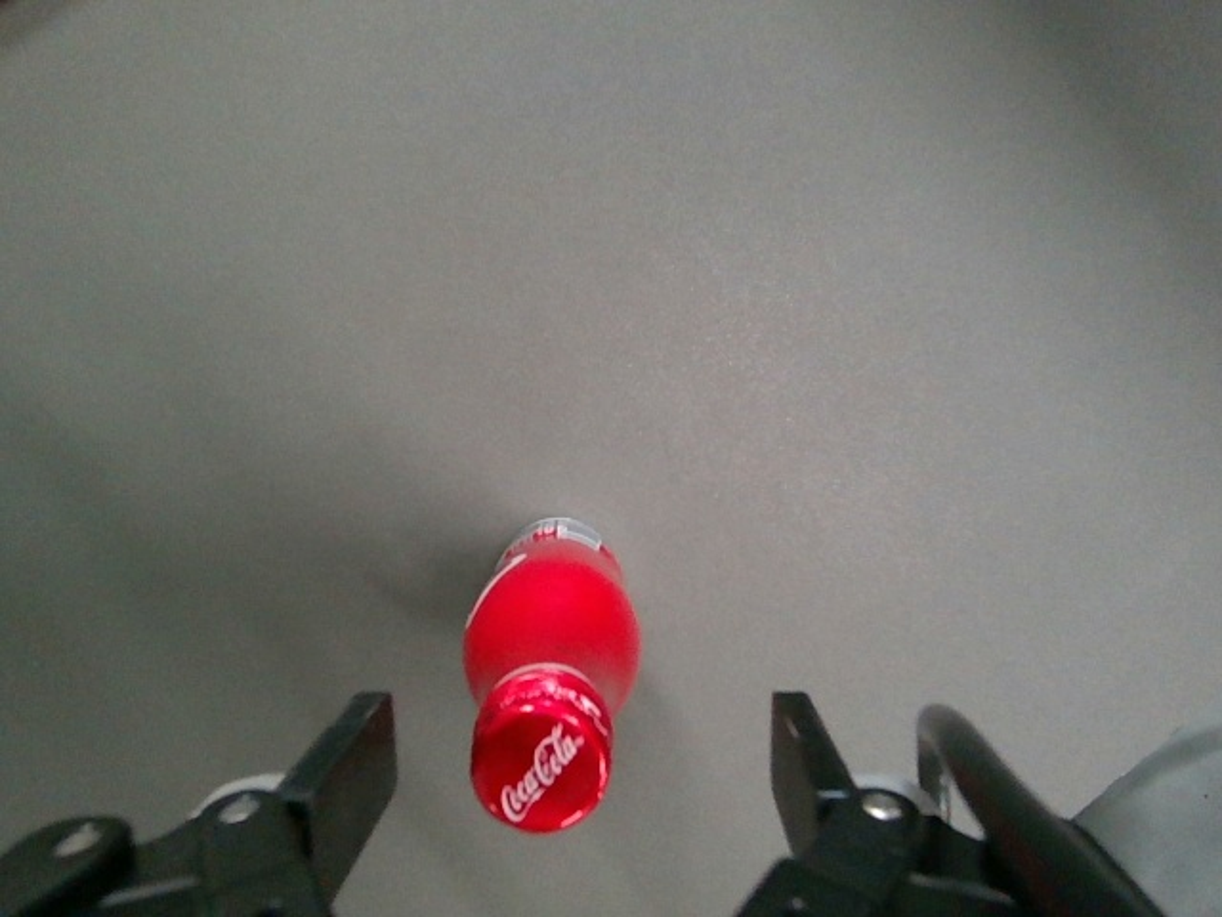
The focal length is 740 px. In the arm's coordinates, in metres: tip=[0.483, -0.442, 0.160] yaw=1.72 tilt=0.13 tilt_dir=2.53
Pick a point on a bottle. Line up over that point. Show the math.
Bottle: pixel (550, 660)
Where the gripper would land: (573, 712)
Gap right in the image ≈ -0.004 m
Gap up in the image ≈ 0.011 m
Image right, in the arm's axes = (cos(yaw), sin(yaw)) = (cos(1.72), sin(1.72)) = (-0.149, 0.989)
Image up, in the arm's axes = (-sin(yaw), cos(yaw)) = (-0.989, -0.149)
Move = gap right × image right + gap up × image up = -0.004 × (-0.149, 0.989) + 0.011 × (-0.989, -0.149) = (-0.010, -0.006) m
Target = tip + move = (0.483, -0.442) + (-0.010, -0.006) = (0.473, -0.448) m
Length of the move = √((-0.010)² + (-0.006)²) = 0.012 m
Lined up before the move (within 0.02 m)? 0.012 < 0.02, so yes
